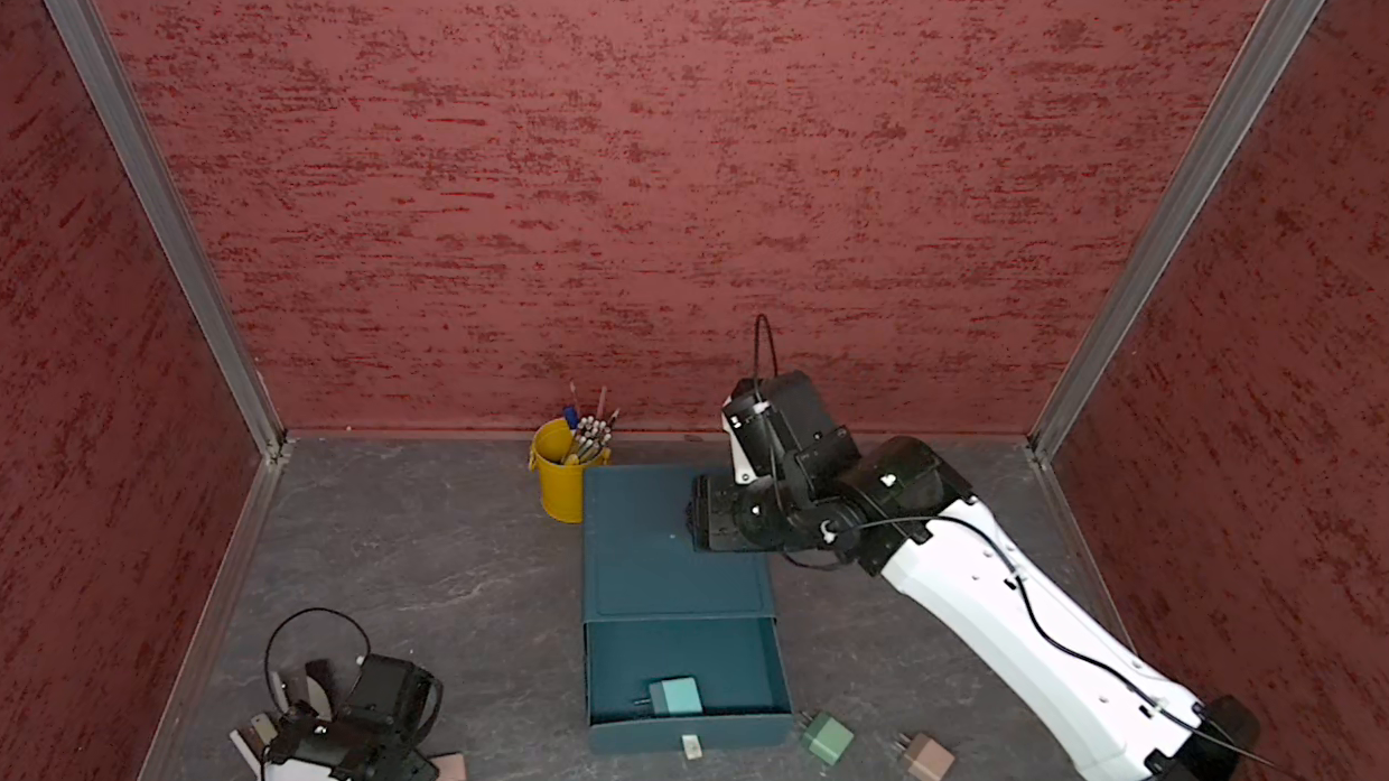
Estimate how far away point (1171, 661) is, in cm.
100.1
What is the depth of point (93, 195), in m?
0.859
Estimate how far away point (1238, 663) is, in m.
0.895
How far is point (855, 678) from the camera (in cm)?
98.7
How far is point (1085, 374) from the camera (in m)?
1.150
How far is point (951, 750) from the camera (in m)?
0.901
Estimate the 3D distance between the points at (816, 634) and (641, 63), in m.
0.684
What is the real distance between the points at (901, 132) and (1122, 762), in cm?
72.8
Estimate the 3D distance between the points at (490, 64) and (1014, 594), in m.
0.737
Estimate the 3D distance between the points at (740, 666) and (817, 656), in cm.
23.3
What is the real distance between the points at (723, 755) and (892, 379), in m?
0.610
